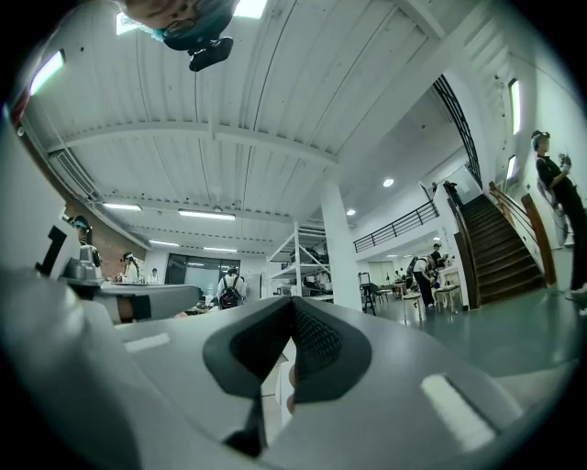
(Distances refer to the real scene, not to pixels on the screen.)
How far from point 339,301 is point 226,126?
99.28 inches

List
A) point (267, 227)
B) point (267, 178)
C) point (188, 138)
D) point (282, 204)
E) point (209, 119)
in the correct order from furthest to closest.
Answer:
point (267, 227)
point (282, 204)
point (267, 178)
point (188, 138)
point (209, 119)

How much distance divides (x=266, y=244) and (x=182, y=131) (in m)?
4.616

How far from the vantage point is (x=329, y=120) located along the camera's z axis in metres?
1.412

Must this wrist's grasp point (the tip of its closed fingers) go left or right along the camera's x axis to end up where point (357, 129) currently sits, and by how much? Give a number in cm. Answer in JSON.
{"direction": "right", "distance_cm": 82.8}

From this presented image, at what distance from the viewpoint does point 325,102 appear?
1204 mm

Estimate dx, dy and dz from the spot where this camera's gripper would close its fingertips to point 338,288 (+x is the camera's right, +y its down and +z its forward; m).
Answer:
(0.545, 0.646, 1.450)

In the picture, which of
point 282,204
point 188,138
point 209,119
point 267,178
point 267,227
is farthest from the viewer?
point 267,227

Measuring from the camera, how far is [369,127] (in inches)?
52.59

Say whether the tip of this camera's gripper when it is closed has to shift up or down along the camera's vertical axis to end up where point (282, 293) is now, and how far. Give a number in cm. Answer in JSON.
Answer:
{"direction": "down", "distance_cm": 116.7}

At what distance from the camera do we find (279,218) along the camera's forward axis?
3.437m

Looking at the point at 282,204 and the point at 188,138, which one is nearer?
the point at 188,138

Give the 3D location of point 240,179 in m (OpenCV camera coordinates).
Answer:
(-0.942, -0.903, 2.283)

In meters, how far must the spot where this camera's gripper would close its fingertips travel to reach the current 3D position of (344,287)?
1.662

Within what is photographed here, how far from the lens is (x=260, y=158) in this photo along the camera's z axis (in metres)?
1.925

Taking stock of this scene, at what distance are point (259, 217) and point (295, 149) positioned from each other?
1.994 m

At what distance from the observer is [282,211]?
3310 mm

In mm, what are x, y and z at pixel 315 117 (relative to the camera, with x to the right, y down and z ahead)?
(249, -1353, 1376)

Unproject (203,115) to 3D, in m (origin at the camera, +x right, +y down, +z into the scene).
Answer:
(-1.081, -1.372, 1.186)

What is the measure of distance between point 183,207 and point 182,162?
1.340m

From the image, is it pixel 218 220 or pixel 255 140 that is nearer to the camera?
pixel 255 140

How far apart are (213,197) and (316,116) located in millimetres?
2448

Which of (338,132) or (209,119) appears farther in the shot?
(338,132)

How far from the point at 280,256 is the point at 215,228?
96.49 inches

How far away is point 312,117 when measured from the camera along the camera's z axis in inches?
54.63

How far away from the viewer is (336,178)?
2.018 metres

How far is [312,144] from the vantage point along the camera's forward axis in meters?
1.732
